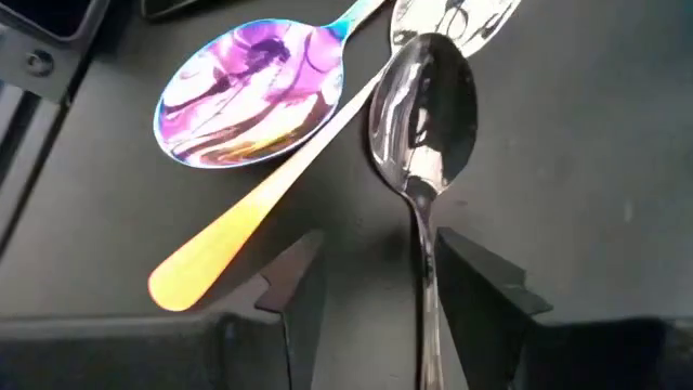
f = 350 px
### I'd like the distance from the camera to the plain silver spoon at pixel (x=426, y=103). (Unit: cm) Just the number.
12.6

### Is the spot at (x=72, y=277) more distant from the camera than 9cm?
yes

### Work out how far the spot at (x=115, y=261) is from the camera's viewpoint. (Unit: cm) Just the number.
12.7

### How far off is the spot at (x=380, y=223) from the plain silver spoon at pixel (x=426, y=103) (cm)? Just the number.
4.8

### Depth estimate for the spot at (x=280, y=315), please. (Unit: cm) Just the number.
5.9

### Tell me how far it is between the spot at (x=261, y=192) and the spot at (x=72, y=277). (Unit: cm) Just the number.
7.6

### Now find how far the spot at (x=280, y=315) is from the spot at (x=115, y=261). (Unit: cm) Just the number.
10.0

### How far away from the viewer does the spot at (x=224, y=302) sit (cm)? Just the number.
6.4

